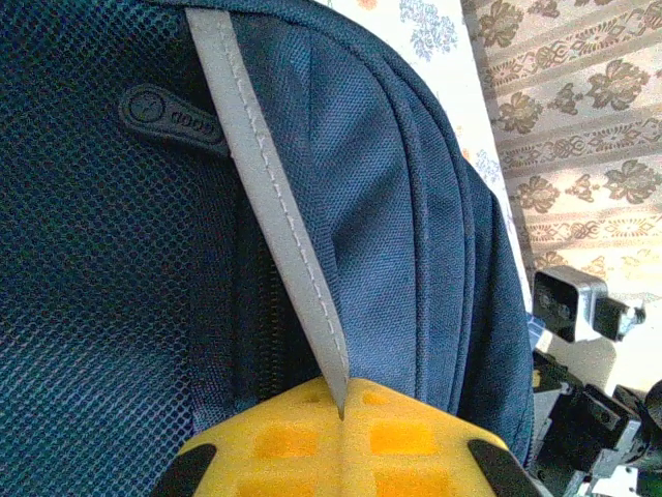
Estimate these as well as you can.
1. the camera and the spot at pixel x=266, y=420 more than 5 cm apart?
Yes
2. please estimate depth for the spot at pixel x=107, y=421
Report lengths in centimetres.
8.5 cm
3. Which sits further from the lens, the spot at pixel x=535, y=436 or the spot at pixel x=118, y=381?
The spot at pixel x=535, y=436
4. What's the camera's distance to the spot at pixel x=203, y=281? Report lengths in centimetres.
9.1 cm
